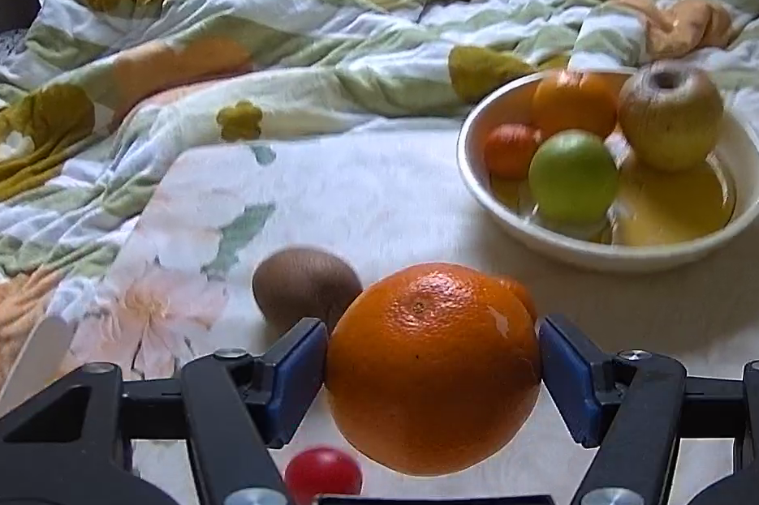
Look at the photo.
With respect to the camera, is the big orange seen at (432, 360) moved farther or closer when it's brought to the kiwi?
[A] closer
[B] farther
[B] farther
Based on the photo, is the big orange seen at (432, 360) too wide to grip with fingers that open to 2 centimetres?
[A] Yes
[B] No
[A] Yes
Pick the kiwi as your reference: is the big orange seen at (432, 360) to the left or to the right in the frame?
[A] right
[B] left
[A] right
